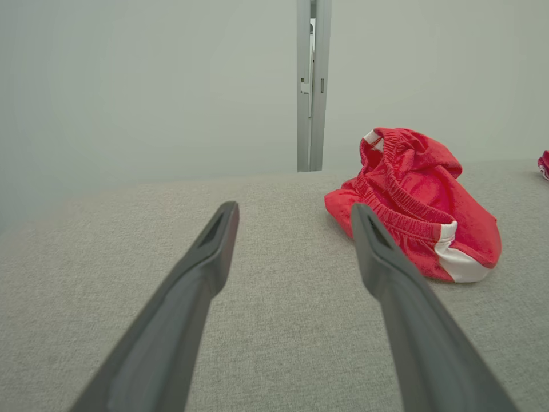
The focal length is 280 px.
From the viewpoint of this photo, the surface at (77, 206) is 0.443 metres away.
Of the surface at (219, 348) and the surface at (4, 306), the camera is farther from the surface at (4, 306).
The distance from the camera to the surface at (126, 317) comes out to 0.251 metres.
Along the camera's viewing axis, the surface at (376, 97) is 0.756 metres out.
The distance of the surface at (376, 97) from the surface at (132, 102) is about 0.652 metres.
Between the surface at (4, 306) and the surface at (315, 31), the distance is 0.759 metres.
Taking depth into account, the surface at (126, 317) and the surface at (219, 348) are 0.093 metres apart.
